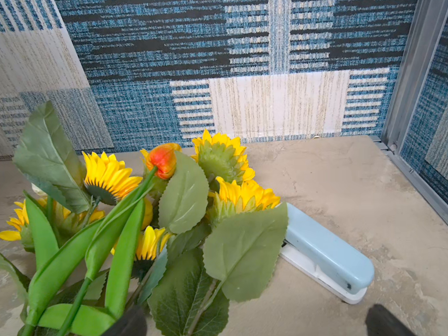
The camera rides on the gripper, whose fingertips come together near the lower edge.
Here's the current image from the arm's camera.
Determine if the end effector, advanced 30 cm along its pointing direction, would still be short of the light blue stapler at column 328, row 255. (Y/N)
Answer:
N.
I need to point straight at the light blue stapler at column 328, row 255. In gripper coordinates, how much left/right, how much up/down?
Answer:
Right by 6.2 cm; down by 5.6 cm.
